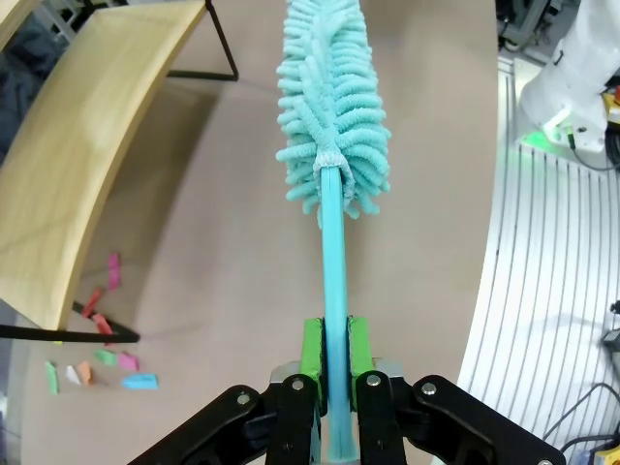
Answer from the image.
depth reading for point <342, 378>	0.13 meters.
point <322, 76> or point <548, 138> in front	Point <322, 76>.
distance between point <236, 25> and point <379, 62>	0.26 meters.
dist point <342, 378> to point <546, 417>	0.58 meters.
depth difference (point <236, 25> farther than point <357, 147>)	0.37 meters.
camera depth of point <546, 417>	0.46 meters.
point <379, 62> distance to camera	0.49 meters.
